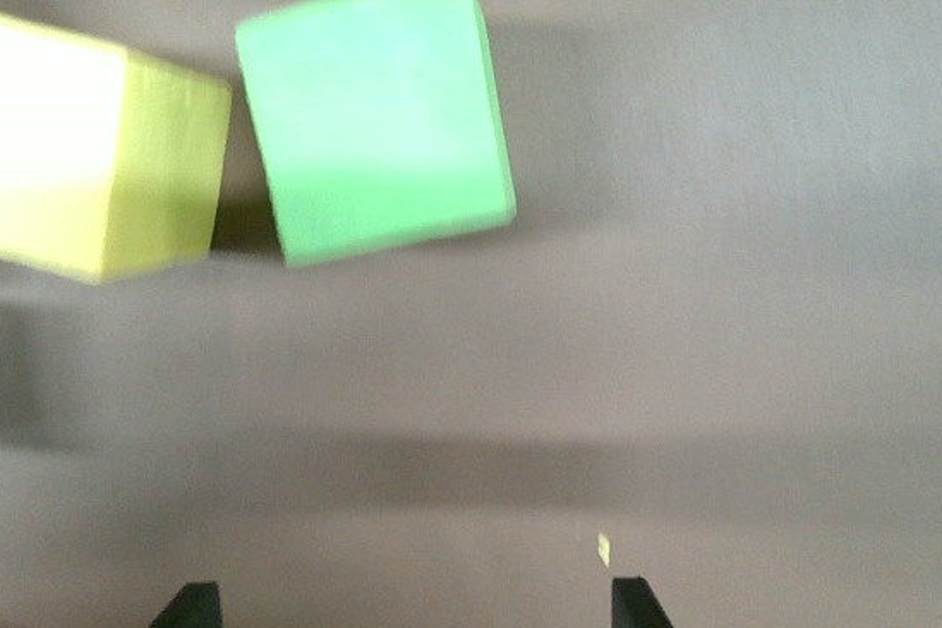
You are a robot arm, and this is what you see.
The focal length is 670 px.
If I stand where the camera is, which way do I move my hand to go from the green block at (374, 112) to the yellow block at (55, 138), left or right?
left
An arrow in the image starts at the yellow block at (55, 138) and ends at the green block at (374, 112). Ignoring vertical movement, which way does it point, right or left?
right
